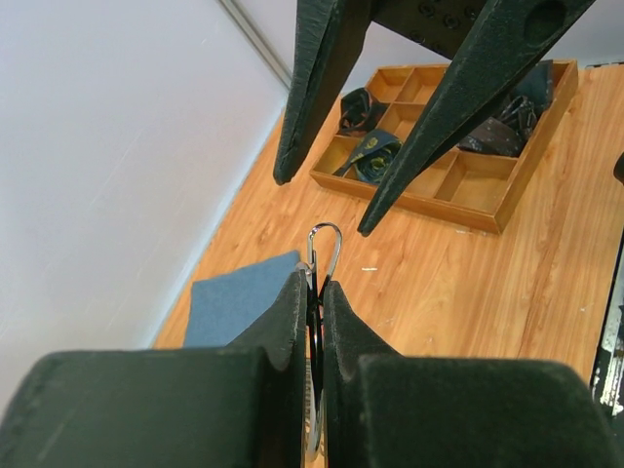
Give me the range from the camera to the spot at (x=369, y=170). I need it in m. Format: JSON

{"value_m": 0.63}

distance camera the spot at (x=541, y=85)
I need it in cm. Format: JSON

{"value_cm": 49}

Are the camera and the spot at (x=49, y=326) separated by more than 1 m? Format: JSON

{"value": false}

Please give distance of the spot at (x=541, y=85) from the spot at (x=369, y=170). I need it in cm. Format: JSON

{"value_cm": 26}

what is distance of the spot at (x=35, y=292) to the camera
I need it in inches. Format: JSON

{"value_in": 25}

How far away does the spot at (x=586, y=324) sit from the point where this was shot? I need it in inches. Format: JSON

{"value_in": 16}

